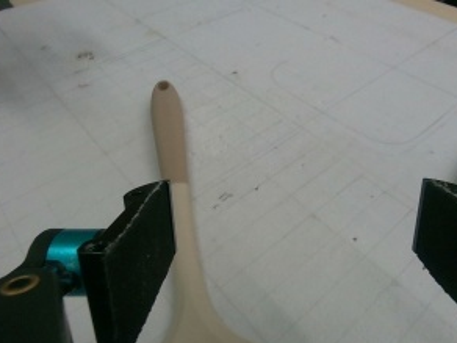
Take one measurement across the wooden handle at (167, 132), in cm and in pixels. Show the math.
Physical span ~ 2.0 cm
Edge pixels: (155, 134), (183, 131)
Span in pixels = sqrt((183 - 155)**2 + (134 - 131)**2) = 28 px
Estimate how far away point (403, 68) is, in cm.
31.5
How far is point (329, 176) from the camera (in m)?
0.229
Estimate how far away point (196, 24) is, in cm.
38.3
